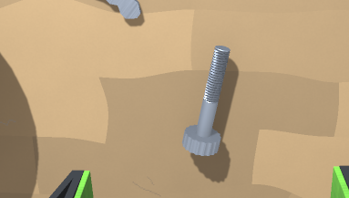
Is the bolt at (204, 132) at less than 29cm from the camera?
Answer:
Yes.
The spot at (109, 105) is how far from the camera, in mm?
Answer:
I'd say 203mm.
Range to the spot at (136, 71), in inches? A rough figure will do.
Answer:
Estimated at 8in.
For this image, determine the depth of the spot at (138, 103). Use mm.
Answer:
Close to 202mm.
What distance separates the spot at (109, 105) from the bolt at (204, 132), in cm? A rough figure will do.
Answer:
That's roughly 4cm.
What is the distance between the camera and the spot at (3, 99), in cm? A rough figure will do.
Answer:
I'd say 20cm.
